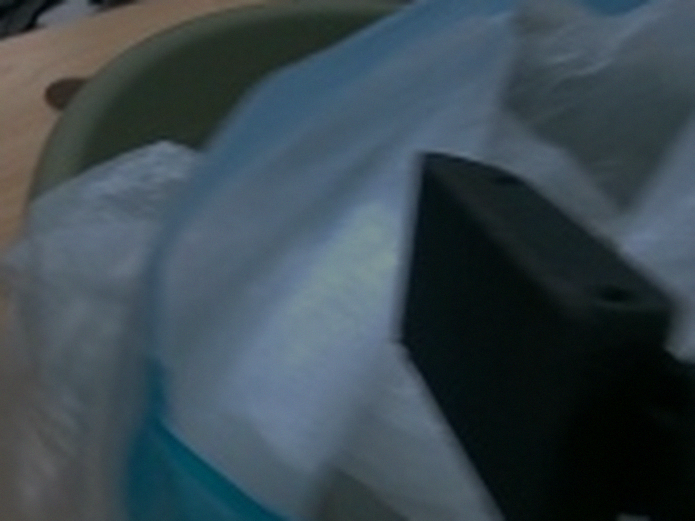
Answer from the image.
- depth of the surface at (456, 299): 101 millimetres
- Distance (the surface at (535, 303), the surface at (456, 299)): 15 millimetres
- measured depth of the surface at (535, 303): 86 millimetres
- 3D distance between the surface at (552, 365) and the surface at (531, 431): 7 millimetres
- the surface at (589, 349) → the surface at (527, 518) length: 18 millimetres
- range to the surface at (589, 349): 82 millimetres
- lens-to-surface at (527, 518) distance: 88 millimetres
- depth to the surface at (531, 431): 87 millimetres
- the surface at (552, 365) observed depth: 84 millimetres
